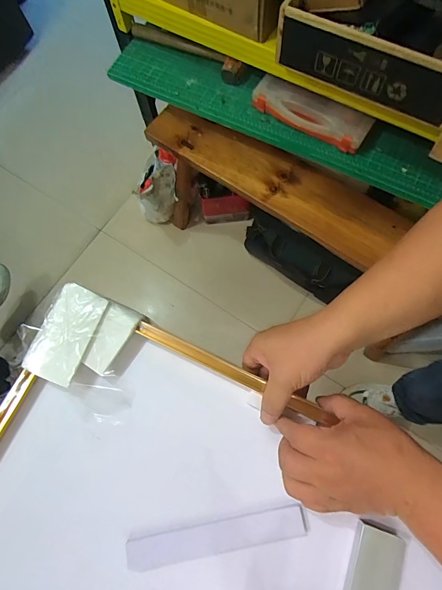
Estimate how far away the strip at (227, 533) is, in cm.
36.1
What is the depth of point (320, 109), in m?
0.694
